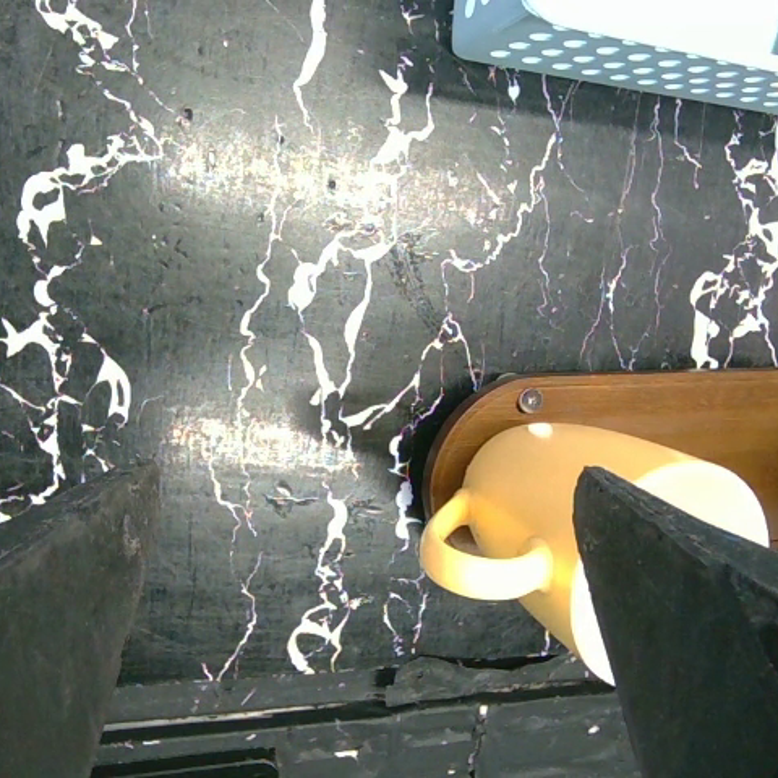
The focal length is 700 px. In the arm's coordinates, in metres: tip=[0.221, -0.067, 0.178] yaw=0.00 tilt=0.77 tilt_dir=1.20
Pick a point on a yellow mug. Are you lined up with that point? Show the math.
Yellow mug: pixel (514, 501)
Going straight down, the gripper lands at: (243, 374)
Error right in the picture ≈ 0.084 m
Error up in the picture ≈ -0.039 m
Picture right, in the arm's axes = (cos(yaw), sin(yaw)) = (cos(0.00), sin(0.00)) = (1.000, 0.000)
Picture up, in the arm's axes = (-sin(yaw), cos(yaw)) = (0.000, 1.000)
Move = error right × picture right + error up × picture up = 0.084 × (1.000, 0.000) + (-0.039) × (0.000, 1.000) = (0.084, -0.039) m
Goal = tip + move = (0.221, -0.067) + (0.084, -0.039) = (0.305, -0.106) m
Distance to move = √(0.084² + (-0.039)²) = 0.093 m
Lined up (within 0.02 m)? 0.093 ≥ 0.02, so no
